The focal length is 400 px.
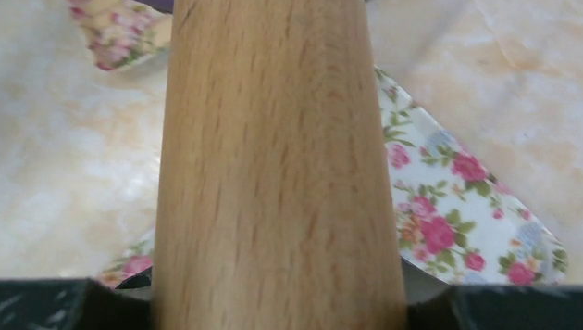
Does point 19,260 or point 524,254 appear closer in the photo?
point 524,254

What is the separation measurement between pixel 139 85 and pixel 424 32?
240 millimetres

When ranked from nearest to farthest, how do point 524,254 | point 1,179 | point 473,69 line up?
1. point 524,254
2. point 473,69
3. point 1,179

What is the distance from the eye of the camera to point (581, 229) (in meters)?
0.279

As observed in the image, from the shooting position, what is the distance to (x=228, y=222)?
6.1cm

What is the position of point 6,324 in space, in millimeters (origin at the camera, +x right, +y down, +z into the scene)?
(-23, 13, 33)

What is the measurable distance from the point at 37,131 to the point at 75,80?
0.173 feet

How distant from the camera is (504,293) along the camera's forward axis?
0.034 metres

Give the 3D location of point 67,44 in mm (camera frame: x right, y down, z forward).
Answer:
(-198, -107, 351)

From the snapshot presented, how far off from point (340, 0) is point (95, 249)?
0.299 meters

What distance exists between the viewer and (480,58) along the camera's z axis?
1.011ft

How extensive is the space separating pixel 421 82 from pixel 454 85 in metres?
0.026

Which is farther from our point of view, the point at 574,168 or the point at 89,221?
the point at 89,221

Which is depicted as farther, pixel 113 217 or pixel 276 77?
pixel 113 217

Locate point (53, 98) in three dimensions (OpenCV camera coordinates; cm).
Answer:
(-20.4, -5.7, 34.2)

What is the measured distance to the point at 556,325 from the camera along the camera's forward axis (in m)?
0.032

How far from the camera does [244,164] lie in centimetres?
6.5

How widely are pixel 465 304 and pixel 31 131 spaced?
0.387m

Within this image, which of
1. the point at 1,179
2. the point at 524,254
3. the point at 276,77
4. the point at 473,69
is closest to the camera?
the point at 276,77

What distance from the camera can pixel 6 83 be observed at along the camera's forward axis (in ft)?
1.149

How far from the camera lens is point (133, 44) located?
0.339 meters

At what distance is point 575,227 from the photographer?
0.917ft
